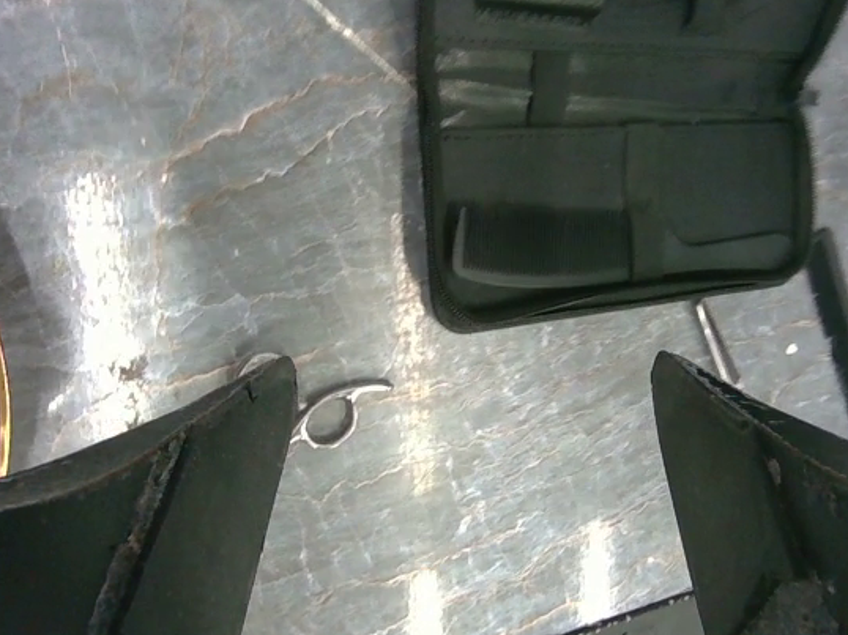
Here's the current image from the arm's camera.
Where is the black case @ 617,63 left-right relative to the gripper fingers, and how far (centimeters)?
Right: 6.4 centimeters.

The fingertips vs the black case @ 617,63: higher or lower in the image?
Lower.

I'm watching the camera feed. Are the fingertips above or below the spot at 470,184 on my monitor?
Below.

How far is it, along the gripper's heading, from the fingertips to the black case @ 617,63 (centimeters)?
17.8 centimeters.

